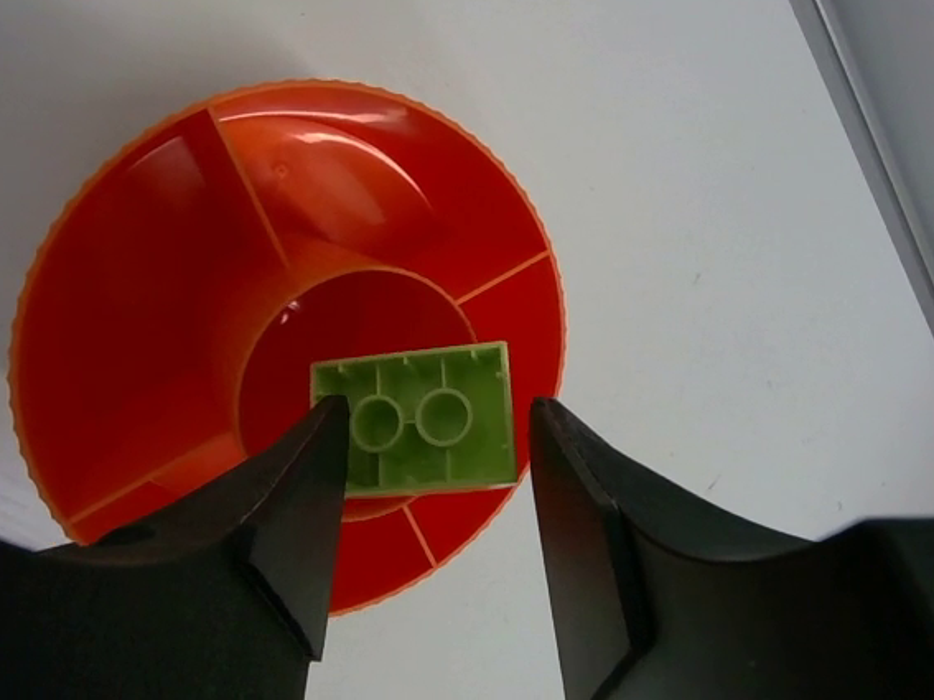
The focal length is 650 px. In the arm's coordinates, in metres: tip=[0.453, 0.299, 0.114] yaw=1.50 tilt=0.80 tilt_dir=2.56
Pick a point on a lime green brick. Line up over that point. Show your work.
Lime green brick: pixel (414, 420)
Going straight down, the gripper lands at: (438, 406)
Gap right in the image ≈ -0.009 m
Gap up in the image ≈ 0.000 m
Image right, in the arm's axes = (cos(yaw), sin(yaw)) = (cos(1.50), sin(1.50)) = (0.071, 0.997)
Image up, in the arm's axes = (-sin(yaw), cos(yaw)) = (-0.997, 0.071)
Move = gap right × image right + gap up × image up = -0.009 × (0.071, 0.997) + 0.000 × (-0.997, 0.071) = (-0.001, -0.009) m
Target = tip + move = (0.453, 0.299) + (-0.001, -0.009) = (0.452, 0.290) m
Distance to move = √((-0.001)² + (-0.009)²) = 0.009 m
Lined up before moving (within 0.02 m)? 0.009 < 0.02, so yes
